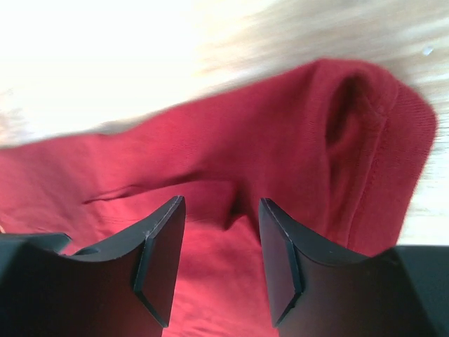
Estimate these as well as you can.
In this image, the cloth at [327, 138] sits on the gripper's right.
